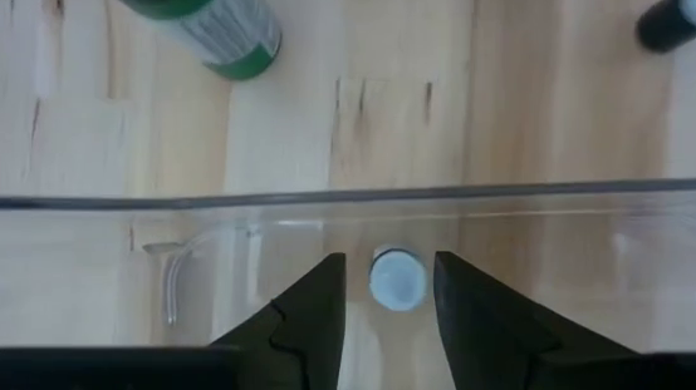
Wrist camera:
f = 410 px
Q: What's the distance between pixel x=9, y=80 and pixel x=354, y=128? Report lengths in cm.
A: Roughly 15.4 centimetres.
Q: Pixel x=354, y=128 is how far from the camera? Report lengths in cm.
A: Looks like 16.7 centimetres.
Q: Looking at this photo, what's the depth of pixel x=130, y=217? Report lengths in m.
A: 0.175 metres.
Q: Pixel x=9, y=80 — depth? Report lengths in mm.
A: Roughly 180 millimetres from the viewpoint.
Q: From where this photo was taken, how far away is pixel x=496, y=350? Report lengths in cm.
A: Roughly 6.9 centimetres.
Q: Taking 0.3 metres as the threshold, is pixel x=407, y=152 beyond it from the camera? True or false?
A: false
